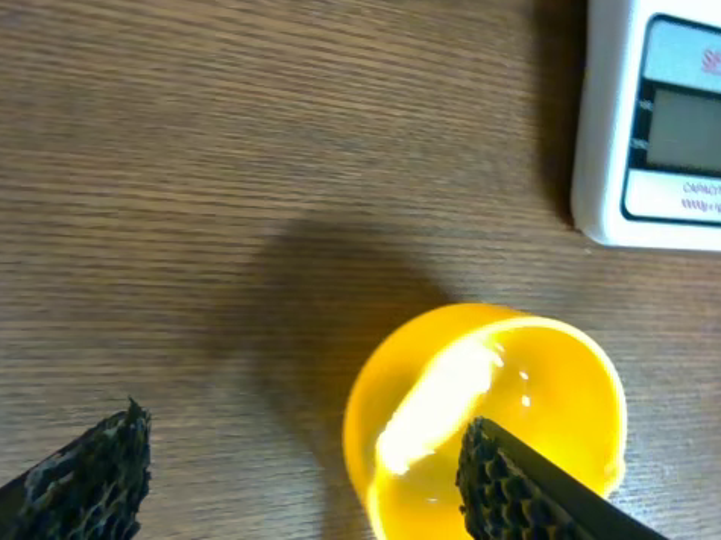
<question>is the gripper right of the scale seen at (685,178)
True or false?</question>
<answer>False.</answer>
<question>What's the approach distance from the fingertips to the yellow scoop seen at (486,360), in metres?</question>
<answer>About 0.033 m.</answer>
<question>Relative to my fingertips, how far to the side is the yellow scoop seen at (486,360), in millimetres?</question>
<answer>Right: 45 mm.</answer>
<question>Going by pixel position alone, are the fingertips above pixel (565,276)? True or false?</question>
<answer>False.</answer>
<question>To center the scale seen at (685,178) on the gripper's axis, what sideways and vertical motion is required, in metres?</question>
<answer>Right: 0.109 m, up: 0.033 m.</answer>
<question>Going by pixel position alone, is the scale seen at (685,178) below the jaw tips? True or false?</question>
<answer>False.</answer>
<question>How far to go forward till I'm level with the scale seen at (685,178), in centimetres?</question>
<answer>About 6.9 cm.</answer>
